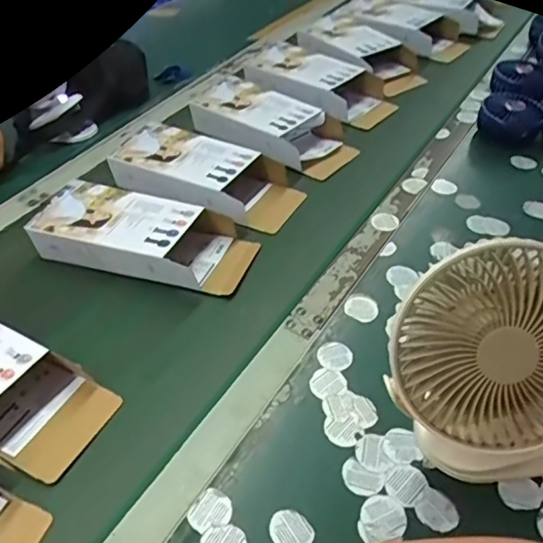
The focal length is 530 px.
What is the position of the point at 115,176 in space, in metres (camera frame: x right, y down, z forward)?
(-0.205, -0.124, 0.695)

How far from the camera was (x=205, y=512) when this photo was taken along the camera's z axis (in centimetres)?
41.0

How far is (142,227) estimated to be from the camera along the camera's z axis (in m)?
0.58

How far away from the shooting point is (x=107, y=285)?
0.61 metres

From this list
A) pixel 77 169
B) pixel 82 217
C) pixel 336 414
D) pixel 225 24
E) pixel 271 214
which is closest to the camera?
pixel 336 414

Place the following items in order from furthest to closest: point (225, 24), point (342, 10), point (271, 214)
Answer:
point (225, 24)
point (342, 10)
point (271, 214)

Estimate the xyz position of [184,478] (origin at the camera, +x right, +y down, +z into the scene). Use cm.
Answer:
(-7.0, 16.7, 42.9)

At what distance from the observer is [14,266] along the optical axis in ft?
2.02

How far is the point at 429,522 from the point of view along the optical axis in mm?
403

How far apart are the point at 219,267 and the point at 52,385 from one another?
0.21 meters

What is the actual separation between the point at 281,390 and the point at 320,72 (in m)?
0.49

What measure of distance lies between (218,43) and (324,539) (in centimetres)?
84.1

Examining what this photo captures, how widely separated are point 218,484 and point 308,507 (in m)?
0.07

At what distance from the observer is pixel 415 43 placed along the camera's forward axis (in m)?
0.82

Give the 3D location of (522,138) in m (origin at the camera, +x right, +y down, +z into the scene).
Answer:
(0.307, -0.162, 0.647)

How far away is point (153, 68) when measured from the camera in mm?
931

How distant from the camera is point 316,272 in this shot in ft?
1.89

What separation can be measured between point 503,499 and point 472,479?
26 mm

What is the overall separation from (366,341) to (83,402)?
0.897ft

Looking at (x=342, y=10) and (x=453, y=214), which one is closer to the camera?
(x=453, y=214)

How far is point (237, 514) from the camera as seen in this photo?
0.41 metres

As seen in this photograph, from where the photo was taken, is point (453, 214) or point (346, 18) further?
point (346, 18)

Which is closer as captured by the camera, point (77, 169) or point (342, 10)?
point (77, 169)
